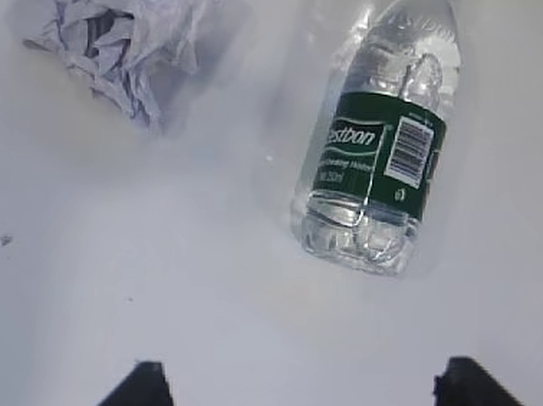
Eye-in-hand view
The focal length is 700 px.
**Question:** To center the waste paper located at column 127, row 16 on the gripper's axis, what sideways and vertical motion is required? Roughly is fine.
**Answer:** To center the waste paper located at column 127, row 16 on the tool axis, the gripper moves 7 centimetres left and 3 centimetres up.

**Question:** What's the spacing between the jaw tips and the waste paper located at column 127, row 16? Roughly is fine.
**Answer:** About 24 centimetres from the waste paper located at column 127, row 16.

